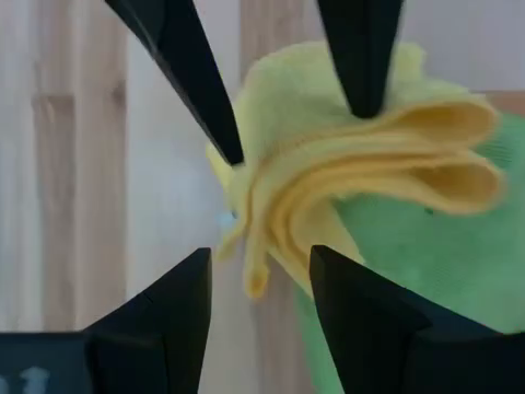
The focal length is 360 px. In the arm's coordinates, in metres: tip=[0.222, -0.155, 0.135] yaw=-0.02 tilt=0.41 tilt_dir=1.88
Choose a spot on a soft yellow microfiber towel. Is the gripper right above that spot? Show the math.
Soft yellow microfiber towel: pixel (326, 157)
Going straight down, the gripper lands at: (264, 249)
Offset right in the image ~ 0.022 m
Offset up in the image ~ 0.034 m
Image right, in the arm's axes = (cos(yaw), sin(yaw)) = (cos(-0.02), sin(-0.02)) = (1.000, -0.020)
Image up, in the arm's axes = (-sin(yaw), cos(yaw)) = (0.020, 1.000)
Move = offset right * image right + offset up * image up = 0.022 * (1.000, -0.020) + 0.034 * (0.020, 1.000) = (0.023, 0.034) m
Target = tip + move = (0.222, -0.155) + (0.023, 0.034) = (0.245, -0.121) m
Distance to move = sqrt(0.023**2 + 0.034**2) = 0.041 m
Lined up (within 0.02 m)? 0.041 >= 0.02, so no
